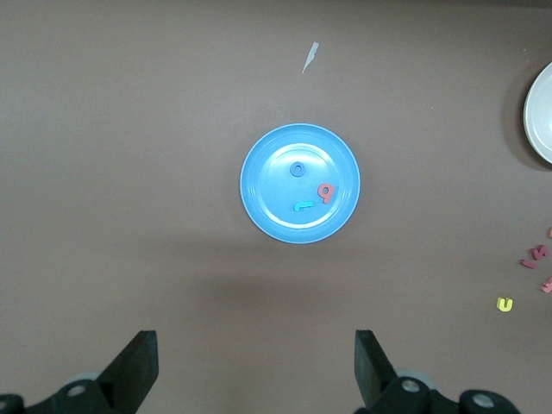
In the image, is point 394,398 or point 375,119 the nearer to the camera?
point 394,398

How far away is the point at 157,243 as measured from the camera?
58.1 cm

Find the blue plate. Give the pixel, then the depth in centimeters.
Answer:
(266, 192), 57.0 centimeters

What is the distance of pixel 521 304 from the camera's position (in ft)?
2.012

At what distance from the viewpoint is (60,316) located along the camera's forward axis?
0.592 m

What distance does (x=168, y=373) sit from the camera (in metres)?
0.610

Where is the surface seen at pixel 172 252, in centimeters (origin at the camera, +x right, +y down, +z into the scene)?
(-18.6, 7.2, 58.4)

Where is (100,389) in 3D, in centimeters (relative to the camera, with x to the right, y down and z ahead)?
(-5.7, 5.7, 10.5)

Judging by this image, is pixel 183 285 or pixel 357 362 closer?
pixel 357 362

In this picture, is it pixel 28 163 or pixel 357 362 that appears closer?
pixel 357 362

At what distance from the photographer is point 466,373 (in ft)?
2.057

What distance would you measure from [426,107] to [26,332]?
0.808 m

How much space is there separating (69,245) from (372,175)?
540 mm

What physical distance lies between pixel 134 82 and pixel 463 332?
0.732 m

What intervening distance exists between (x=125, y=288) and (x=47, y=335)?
168mm

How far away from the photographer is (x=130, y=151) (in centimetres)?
56.2

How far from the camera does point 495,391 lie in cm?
63.3

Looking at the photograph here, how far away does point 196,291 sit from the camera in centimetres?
59.3
